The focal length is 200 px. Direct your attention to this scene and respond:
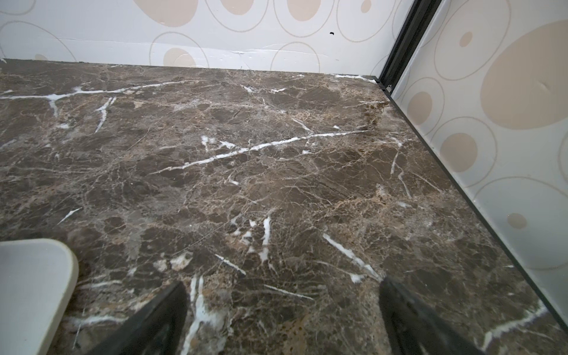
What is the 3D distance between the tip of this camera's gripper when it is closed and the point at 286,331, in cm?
7.0

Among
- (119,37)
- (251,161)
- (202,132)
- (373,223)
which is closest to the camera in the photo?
(373,223)

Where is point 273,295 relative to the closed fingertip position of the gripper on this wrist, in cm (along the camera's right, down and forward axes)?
(-0.7, 3.5, 5.8)

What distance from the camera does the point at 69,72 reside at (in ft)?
0.97

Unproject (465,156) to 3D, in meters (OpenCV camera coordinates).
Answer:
(0.273, -0.028, 0.297)

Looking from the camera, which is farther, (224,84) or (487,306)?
(224,84)

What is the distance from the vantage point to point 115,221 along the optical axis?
6.82 inches

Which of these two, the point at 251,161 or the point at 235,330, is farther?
the point at 251,161

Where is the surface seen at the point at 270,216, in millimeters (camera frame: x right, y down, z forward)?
(-12, 37, 191)

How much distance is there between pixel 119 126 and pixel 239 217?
0.19m

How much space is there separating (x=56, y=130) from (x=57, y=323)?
8.23 inches

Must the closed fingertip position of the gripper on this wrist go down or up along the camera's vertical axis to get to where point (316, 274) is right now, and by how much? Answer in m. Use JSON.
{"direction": "down", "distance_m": 0.026}

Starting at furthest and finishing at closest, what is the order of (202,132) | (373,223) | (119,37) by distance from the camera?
(119,37) → (202,132) → (373,223)

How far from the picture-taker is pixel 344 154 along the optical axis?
253 millimetres

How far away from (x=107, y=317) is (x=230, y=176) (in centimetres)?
13.6

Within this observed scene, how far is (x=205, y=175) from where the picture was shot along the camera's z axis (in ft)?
0.69

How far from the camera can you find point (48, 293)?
0.13 meters

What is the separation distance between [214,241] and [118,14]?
0.39m

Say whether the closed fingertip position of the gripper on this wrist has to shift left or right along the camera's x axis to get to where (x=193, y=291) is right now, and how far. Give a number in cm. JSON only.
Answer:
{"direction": "left", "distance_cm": 6.6}

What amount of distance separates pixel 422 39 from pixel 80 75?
57.3 cm

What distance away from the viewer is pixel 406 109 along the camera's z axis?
0.41 m

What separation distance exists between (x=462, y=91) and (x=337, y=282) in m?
0.33

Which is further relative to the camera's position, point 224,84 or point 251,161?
point 224,84

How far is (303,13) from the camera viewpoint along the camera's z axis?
0.34 m

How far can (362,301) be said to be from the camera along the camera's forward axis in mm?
156

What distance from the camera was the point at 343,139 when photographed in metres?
0.27

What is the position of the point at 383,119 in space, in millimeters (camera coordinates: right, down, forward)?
(155, -83, 309)
